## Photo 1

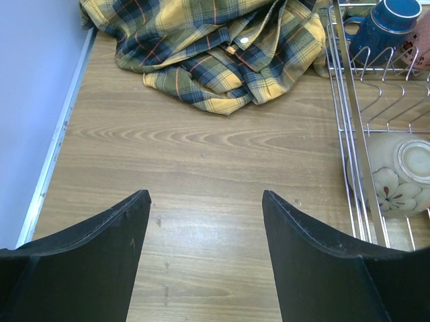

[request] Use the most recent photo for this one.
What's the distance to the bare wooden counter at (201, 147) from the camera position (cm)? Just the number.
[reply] 39.9
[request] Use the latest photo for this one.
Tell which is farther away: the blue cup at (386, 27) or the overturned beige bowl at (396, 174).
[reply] blue cup
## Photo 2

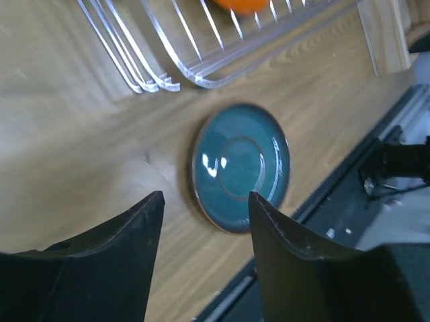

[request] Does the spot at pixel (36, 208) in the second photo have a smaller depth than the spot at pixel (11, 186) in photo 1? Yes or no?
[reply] yes
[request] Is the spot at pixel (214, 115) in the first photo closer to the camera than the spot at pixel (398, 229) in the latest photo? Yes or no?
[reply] yes
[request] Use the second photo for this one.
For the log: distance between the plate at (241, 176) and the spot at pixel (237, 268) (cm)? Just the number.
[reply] 10.3
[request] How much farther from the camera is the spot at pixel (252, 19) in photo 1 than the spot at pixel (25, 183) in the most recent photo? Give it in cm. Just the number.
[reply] 24.5
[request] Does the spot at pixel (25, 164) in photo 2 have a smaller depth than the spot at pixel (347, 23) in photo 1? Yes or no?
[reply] yes
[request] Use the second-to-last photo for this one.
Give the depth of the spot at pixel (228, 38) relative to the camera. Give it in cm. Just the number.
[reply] 41.1
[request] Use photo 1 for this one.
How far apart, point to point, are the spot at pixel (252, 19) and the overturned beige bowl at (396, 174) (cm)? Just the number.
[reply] 31.2
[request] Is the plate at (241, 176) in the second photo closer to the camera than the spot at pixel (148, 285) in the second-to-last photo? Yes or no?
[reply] yes
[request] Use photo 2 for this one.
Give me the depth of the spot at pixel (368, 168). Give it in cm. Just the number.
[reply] 46.9
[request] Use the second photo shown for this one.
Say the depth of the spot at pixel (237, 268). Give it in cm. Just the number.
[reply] 29.3
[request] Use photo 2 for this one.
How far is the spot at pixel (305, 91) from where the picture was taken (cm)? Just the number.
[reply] 36.2
